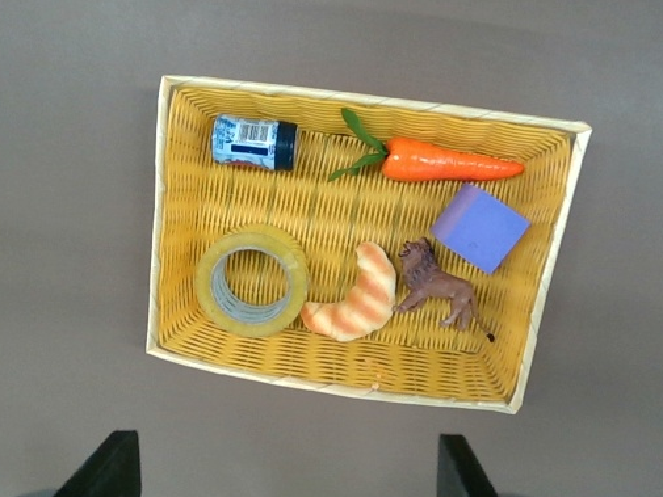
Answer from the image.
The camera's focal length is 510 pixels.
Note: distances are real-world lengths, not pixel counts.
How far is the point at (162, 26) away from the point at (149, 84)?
2.3 inches
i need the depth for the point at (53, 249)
22.2 inches
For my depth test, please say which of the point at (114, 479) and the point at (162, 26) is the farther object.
the point at (162, 26)
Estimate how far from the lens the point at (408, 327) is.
21.9 inches
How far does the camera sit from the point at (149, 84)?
20.5 inches
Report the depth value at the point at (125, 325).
22.8 inches
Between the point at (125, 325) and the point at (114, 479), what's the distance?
19.1 inches
